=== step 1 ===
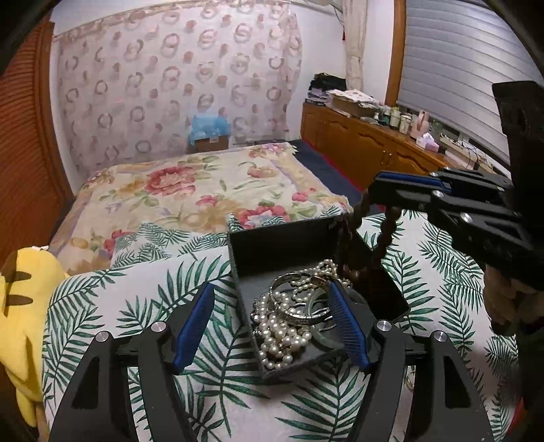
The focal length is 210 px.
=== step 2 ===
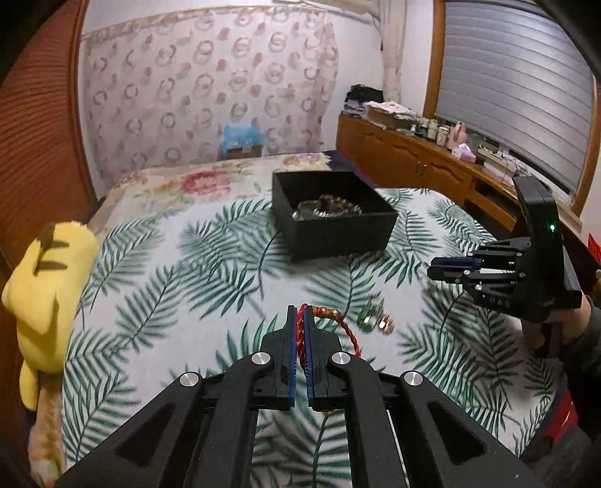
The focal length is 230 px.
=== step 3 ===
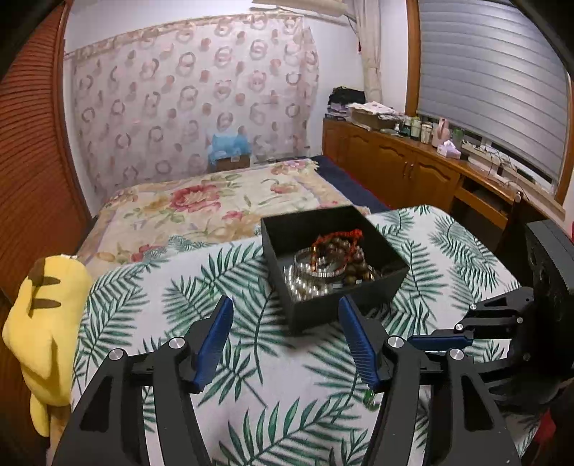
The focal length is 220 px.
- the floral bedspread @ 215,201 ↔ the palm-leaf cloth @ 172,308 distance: 85.9 centimeters.
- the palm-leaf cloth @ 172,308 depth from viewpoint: 22.1 centimeters.
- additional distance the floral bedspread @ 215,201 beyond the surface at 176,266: 73.6 centimeters.
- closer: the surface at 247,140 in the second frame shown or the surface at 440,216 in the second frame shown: The surface at 440,216 in the second frame shown.
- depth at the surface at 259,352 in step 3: 19.0 centimeters.
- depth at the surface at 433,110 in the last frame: 128.9 centimeters.
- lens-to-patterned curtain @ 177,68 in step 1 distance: 122.4 centimeters.
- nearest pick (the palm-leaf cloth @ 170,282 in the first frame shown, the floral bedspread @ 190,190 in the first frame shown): The palm-leaf cloth.
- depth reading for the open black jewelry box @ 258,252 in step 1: 20.8 centimeters.
